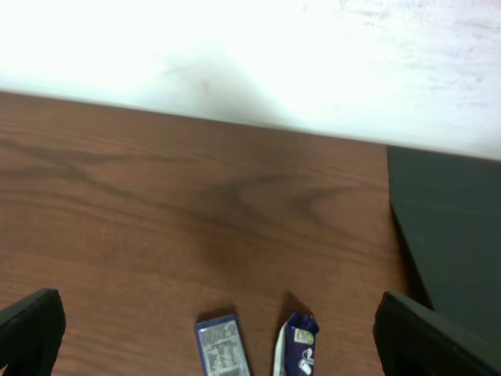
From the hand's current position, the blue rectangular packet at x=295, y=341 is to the right.
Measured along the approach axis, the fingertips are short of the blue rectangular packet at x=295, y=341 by 13.7 centimetres.
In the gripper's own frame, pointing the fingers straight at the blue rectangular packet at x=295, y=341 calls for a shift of 7.0 centimetres to the right and 17.8 centimetres down.
